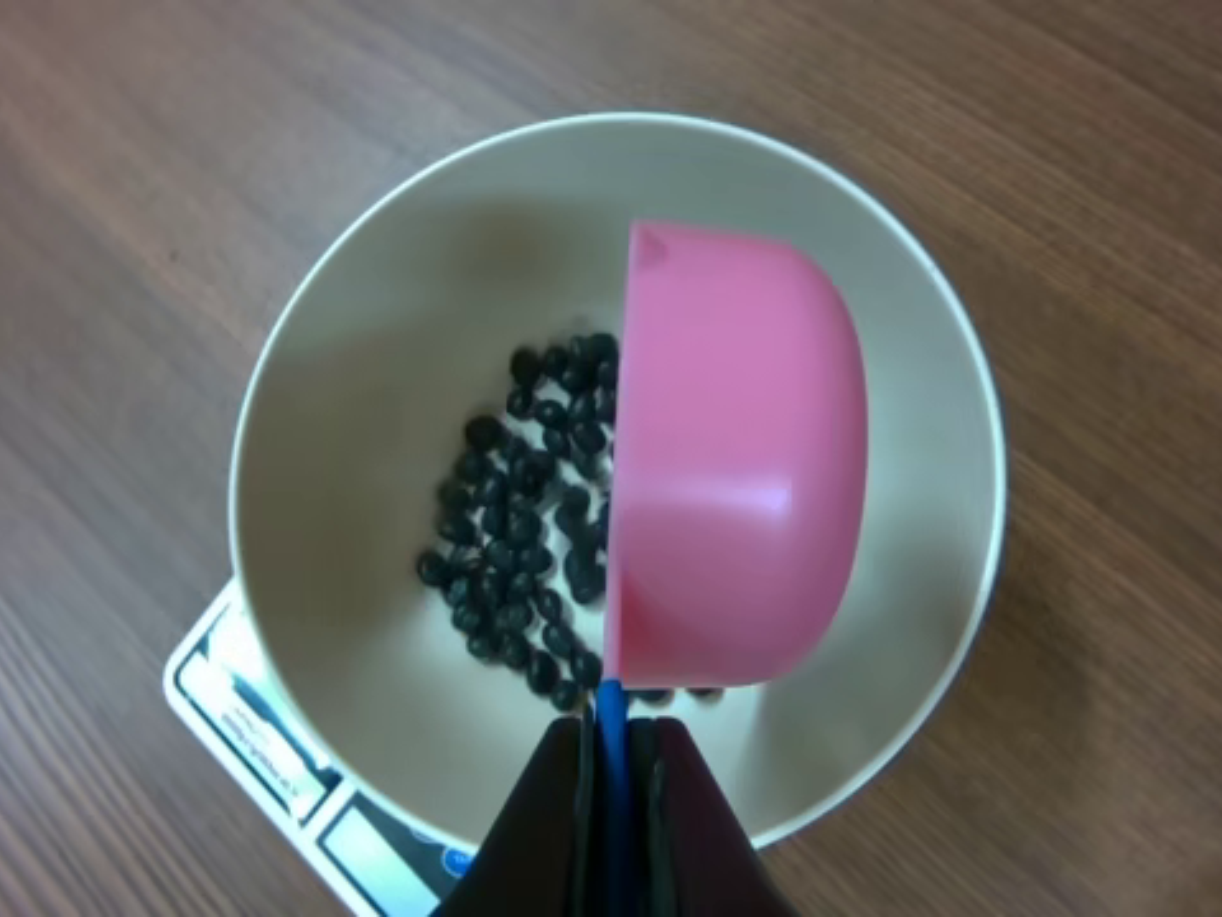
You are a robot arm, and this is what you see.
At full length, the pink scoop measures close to 5.3 cm.
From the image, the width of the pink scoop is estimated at 2.8 cm.
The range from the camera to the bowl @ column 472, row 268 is 23.1 cm.
